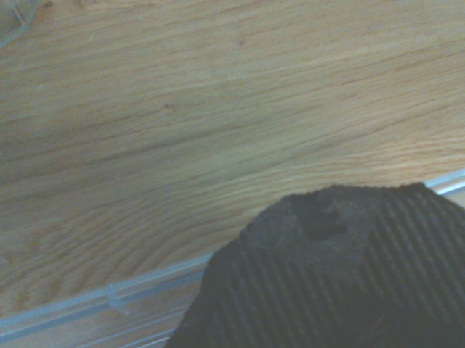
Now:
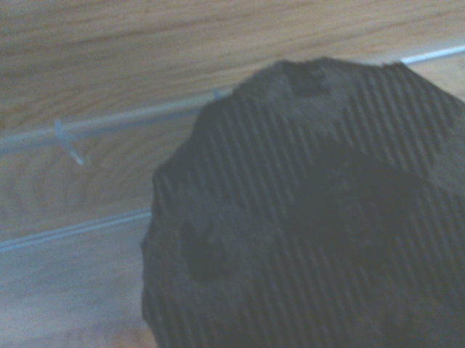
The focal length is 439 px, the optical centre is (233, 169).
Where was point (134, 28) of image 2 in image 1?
[157, 141]
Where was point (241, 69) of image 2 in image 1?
[259, 174]
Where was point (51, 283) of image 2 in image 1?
out of view
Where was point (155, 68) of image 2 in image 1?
[178, 178]
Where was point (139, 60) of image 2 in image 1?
[162, 172]
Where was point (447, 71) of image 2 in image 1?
[451, 162]
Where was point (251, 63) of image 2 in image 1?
[268, 167]
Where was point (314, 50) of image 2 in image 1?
[326, 150]
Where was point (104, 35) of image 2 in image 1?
[129, 150]
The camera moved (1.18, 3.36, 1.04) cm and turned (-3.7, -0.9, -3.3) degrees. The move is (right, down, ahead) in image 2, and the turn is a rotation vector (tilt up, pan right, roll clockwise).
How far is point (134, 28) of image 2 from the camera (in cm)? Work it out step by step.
Same point in image 1: (157, 141)
Lens distortion: small
Corrected for the turn = (157, 141) rotated by (3.7, 0.9, 3.3) degrees = (166, 108)
Parallax in y = 108 - 28 = 80 px
Pixels from centre = 108 - 169 = -61 px
Depth = (focal length · move down - pixels from centre · move ahead) / parallax = (439 · 3.36 - (-61) · 1.04) / 80 = (1475.04 - (-63.44)) / 80 = 1538.48 / 80 = 19.2 cm
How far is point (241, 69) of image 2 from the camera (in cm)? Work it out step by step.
Same point in image 1: (259, 174)
Lens distortion: small
Corrected for the turn = (259, 174) rotated by (3.7, 0.9, 3.3) degrees = (266, 147)
Parallax in y = 147 - 69 = 78 px
Pixels from centre = 147 - 169 = -22 px
Depth = (focal length · move down - pixels from centre · move ahead) / parallax = (439 · 3.36 - (-22) · 1.04) / 78 = (1475.04 - (-22.88)) / 78 = 1497.92 / 78 = 19.2 cm
